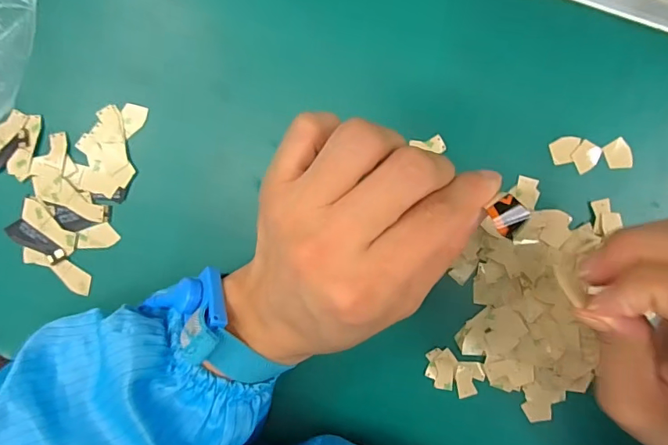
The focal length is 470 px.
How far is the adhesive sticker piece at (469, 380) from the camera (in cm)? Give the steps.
Edge pixels: (465, 361), (465, 399)
True size ~ 2.3 cm
Apparent size = 399 - 361 = 38 px
Distance from the camera = focal length * true size / apparent size = 470 * 2.3 / 38 = 28.4 cm
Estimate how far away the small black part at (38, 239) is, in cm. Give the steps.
Edge pixels: (10, 224), (59, 261)
True size ~ 3.7 cm
Apparent size = sqrt((59 - 10)**2 + (261 - 224)**2) = 61 px
Distance from the camera = focal length * true size / apparent size = 470 * 3.7 / 61 = 28.5 cm
